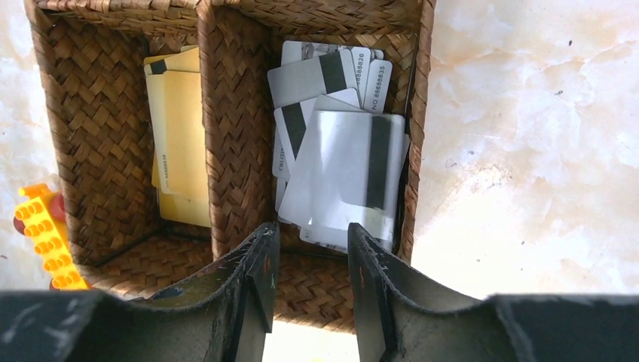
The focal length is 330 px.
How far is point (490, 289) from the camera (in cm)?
21.5
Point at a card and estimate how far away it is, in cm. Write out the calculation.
Location: (320, 75)
Edges: (270, 89), (353, 67)
Size in the image = √((353 - 270)² + (89 - 67)²) = 86 px
True size ≈ 5.3 cm
Depth = focal length · true size / size in the image = 330 · 5.3 / 86 = 20.3 cm
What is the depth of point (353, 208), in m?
0.21
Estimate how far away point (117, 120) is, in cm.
21.3
